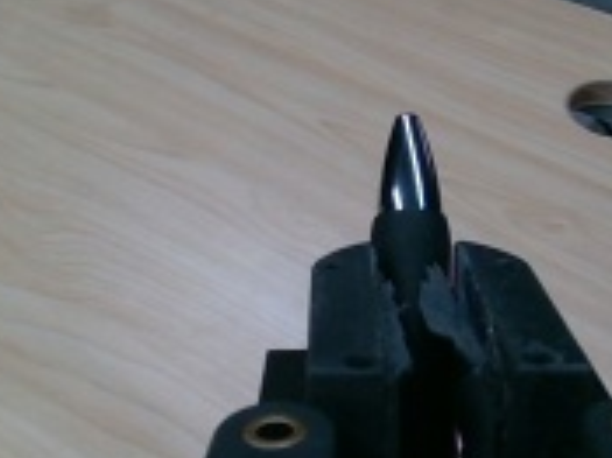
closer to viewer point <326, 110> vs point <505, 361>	point <505, 361>
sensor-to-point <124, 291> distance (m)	0.35
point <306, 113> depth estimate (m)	0.42
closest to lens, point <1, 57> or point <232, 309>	point <232, 309>
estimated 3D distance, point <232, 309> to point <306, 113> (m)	0.14
